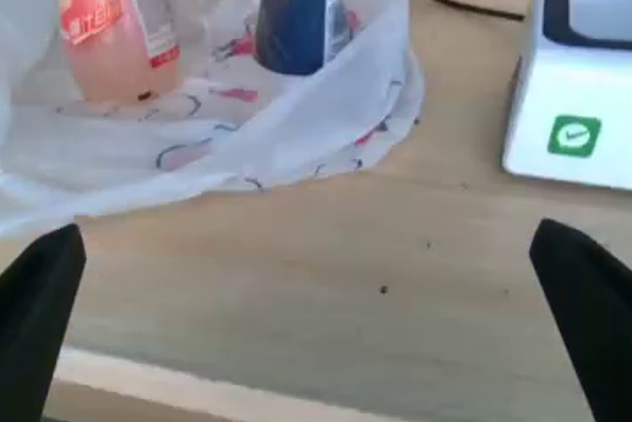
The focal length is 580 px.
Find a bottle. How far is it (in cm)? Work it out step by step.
Pixel: (117, 18)
Edges: (60, 29), (171, 18)
Apparent size = √((171 − 60)² + (29 − 18)²) = 112 px
Physical size ≈ 6.3 cm
Depth = focal length × physical size ÷ apparent size = 580 × 6.3 ÷ 112 = 32.6 cm
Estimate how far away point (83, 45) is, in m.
0.328
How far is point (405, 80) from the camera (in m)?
0.313
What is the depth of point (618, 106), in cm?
24.3
